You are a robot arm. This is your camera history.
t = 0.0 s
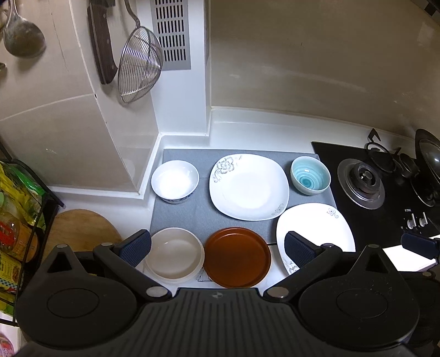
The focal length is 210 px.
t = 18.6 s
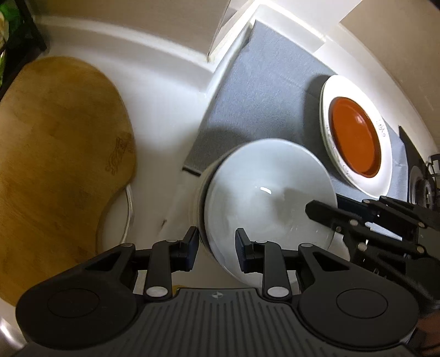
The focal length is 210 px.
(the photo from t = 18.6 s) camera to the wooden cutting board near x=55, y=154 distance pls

Approximately 20.0 centimetres.

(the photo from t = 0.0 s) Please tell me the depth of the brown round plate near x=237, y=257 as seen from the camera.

Close to 42.9 centimetres.

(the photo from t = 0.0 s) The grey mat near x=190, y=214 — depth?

Maybe 49.2 centimetres.

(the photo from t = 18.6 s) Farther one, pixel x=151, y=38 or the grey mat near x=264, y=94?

The grey mat near x=264, y=94, by depth.

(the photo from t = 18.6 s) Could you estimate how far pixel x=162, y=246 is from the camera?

About 9.7 centimetres.

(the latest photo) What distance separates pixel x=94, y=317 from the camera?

It's roughly 4.3 centimetres from the lens.

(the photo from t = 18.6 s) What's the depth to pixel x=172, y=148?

24.4 centimetres from the camera.

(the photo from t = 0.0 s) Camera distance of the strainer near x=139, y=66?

It's about 29.2 centimetres away.

